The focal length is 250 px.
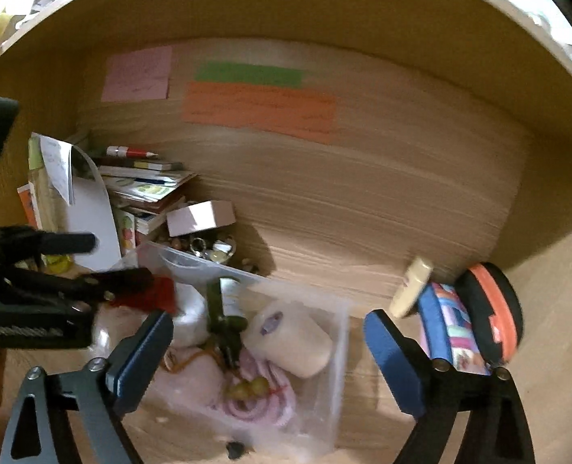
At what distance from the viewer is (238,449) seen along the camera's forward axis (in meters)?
0.153

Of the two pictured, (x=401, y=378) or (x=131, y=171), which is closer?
(x=401, y=378)

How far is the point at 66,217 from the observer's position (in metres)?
0.270

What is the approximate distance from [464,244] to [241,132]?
37.4 centimetres

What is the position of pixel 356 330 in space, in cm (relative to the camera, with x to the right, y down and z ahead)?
(10.0, 13.3, 31.7)

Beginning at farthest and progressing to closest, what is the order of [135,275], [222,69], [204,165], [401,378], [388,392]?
[204,165]
[222,69]
[388,392]
[135,275]
[401,378]

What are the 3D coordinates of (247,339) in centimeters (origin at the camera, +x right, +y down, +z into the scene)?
(-3.6, 10.2, 22.0)

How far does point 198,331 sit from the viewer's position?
0.209 m

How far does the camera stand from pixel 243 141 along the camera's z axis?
1.046 ft

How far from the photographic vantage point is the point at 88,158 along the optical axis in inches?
7.63

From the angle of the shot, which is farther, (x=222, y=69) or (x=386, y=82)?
(x=222, y=69)

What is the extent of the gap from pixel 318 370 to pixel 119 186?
305 mm

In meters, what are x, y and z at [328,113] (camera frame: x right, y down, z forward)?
(0.055, -0.148, 0.287)

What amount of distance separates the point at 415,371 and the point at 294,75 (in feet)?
1.043

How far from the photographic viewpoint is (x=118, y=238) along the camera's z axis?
28.0cm

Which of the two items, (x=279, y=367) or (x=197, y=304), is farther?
(x=197, y=304)

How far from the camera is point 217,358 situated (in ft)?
0.641

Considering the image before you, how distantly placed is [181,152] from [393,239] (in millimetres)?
335

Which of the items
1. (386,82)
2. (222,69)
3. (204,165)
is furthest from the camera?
(204,165)

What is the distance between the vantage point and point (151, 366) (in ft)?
0.250

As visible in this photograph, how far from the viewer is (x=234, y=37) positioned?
0.250 metres

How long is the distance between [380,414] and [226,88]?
43.7 cm

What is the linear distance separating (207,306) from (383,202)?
259mm
